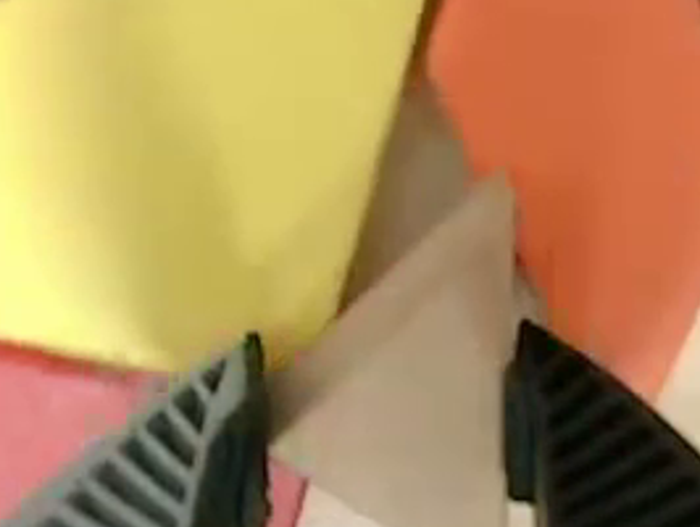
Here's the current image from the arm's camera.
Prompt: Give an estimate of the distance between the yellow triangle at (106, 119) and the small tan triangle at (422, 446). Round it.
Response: Approx. 5 centimeters.

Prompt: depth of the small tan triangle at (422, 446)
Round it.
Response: Approx. 12 centimeters.

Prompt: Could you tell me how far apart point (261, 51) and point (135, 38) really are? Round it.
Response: Approx. 1 centimeter.

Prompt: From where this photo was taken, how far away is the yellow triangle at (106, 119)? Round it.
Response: Approx. 11 centimeters.

